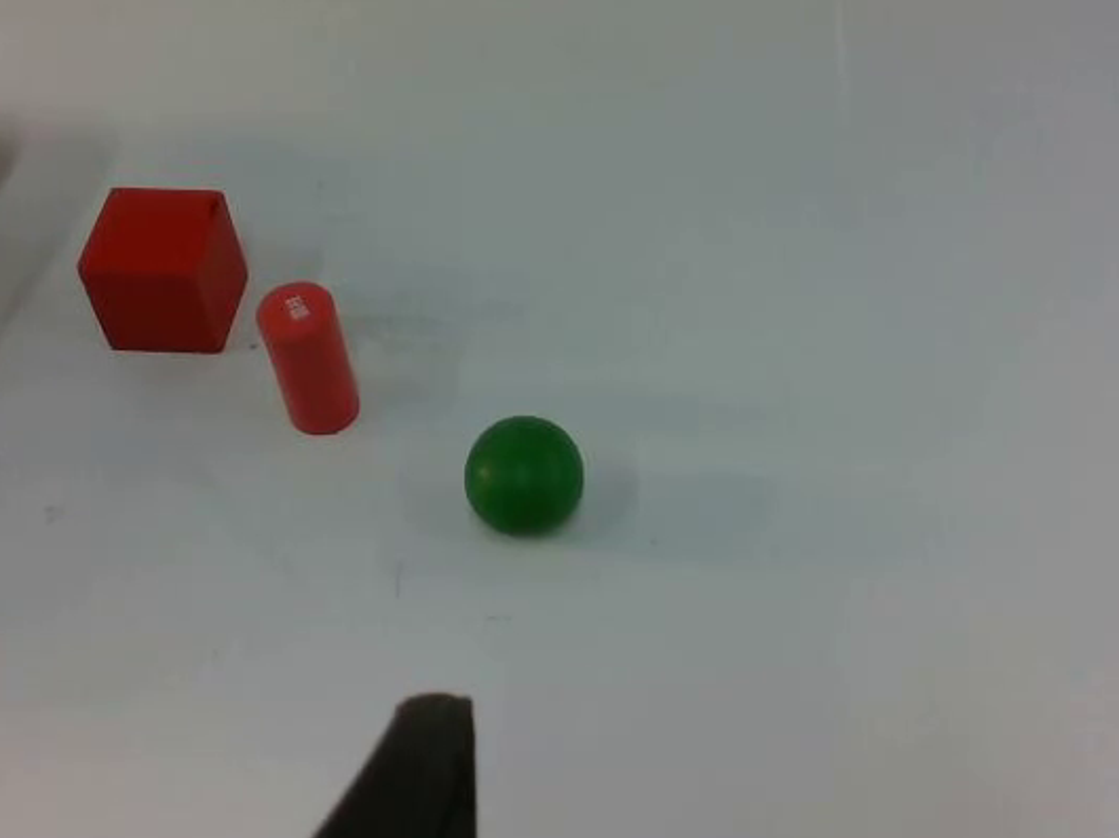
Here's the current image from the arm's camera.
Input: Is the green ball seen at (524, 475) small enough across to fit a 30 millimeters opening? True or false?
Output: False.
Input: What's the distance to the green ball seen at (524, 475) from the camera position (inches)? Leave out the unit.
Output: 18
